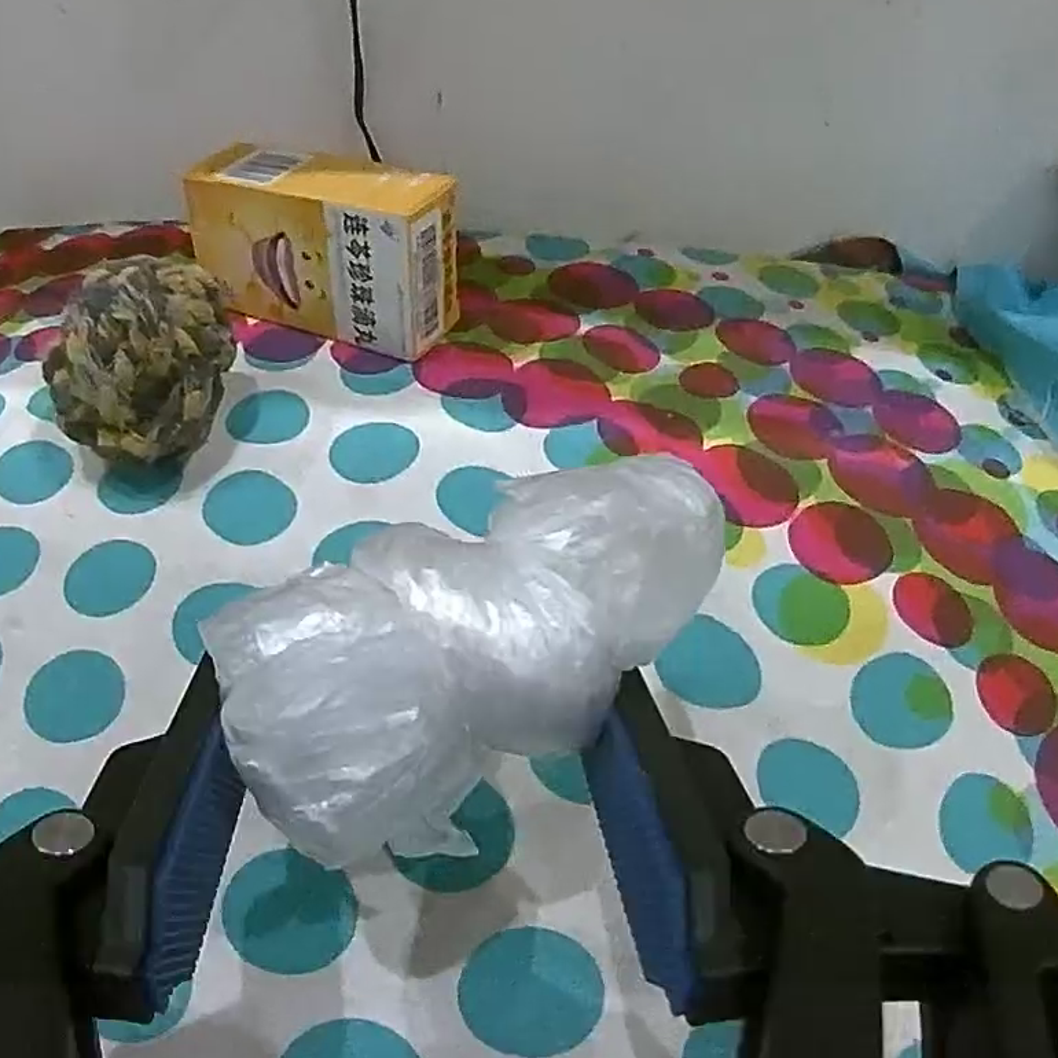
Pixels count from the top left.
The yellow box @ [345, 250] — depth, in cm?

24.3

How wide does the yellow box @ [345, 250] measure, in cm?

5.6

